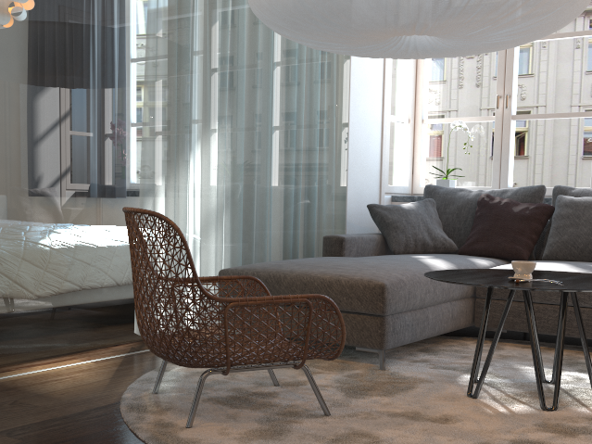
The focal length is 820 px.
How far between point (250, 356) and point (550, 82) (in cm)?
6293

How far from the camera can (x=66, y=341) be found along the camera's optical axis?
3591 millimetres

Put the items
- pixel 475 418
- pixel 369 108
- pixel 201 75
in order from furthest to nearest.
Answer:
pixel 369 108
pixel 201 75
pixel 475 418

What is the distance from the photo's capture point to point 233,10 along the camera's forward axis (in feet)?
14.7

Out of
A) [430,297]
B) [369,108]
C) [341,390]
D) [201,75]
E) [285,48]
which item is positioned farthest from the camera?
[369,108]

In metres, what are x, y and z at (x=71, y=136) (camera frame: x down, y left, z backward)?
(-0.37, 0.98, -3.60)

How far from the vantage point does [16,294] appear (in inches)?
133

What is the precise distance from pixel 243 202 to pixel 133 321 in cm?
102

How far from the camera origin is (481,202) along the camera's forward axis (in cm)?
522

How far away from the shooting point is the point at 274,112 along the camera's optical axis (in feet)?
15.8

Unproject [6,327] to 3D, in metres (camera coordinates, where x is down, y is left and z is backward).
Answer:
(0.43, 1.19, -3.33)

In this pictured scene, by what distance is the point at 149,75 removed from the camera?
13.1 feet

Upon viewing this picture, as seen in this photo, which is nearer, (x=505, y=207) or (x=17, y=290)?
(x=17, y=290)

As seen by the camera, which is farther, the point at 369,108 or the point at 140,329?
the point at 369,108

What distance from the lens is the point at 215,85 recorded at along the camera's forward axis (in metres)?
4.38

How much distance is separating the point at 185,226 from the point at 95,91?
856mm

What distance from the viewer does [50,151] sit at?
3.51 metres

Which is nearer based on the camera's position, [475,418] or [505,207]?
[475,418]

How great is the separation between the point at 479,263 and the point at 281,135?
137 centimetres

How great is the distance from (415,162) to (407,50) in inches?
96.4

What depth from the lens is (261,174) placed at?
4.74 m

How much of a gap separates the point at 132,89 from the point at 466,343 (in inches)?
84.8

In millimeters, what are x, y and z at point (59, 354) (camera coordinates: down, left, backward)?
(583, 1041, -3561)
